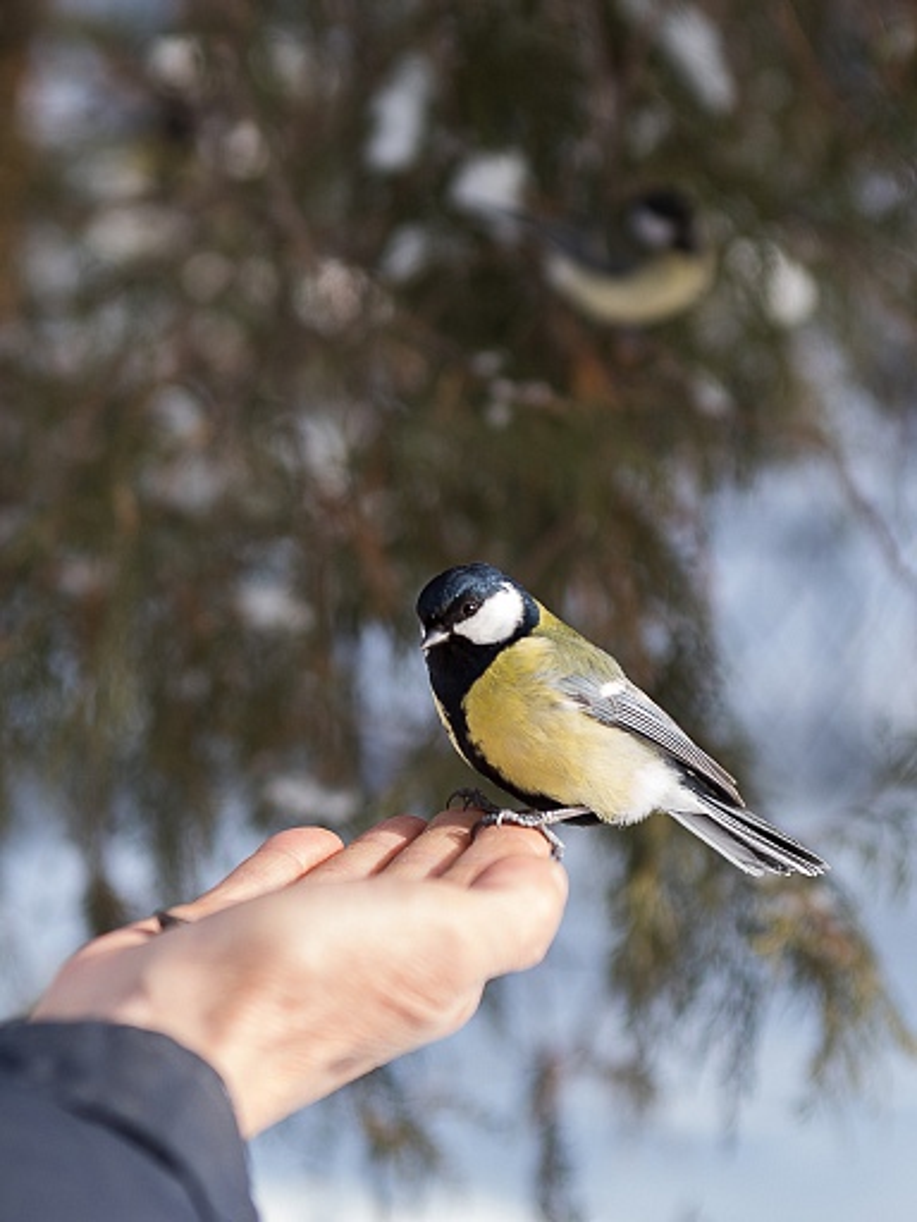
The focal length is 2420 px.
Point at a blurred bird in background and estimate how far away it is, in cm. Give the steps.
Location: (626, 261)
Edges: (483, 211), (715, 263)
Size in the image = sqrt((715 - 483)^2 + (263 - 211)^2) = 238 px
True size ≈ 10.4 cm
Depth = focal length * true size / size in the image = 2420 * 10.4 / 238 = 105.7 cm
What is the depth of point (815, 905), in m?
0.951
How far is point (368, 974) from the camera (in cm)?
61.6
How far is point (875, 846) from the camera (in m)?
0.932
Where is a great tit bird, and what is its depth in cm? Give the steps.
Location: (571, 726)
Edges: (419, 612), (810, 874)
Size in the image = sqrt((810 - 419)^2 + (874 - 612)^2) = 471 px
True size ≈ 15.0 cm
Depth = focal length * true size / size in the image = 2420 * 15.0 / 471 = 77.1 cm
